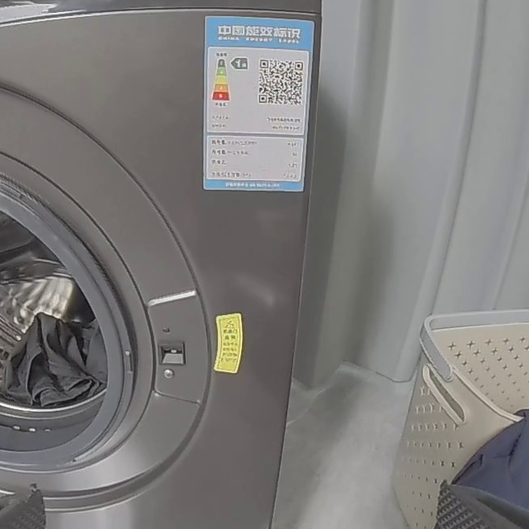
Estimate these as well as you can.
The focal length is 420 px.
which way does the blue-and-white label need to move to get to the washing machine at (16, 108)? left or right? Left.
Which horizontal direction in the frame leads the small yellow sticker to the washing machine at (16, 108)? Left.
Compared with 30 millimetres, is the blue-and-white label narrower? Nope.
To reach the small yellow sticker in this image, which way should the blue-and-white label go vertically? Down.
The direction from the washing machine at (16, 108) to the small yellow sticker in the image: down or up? Down.
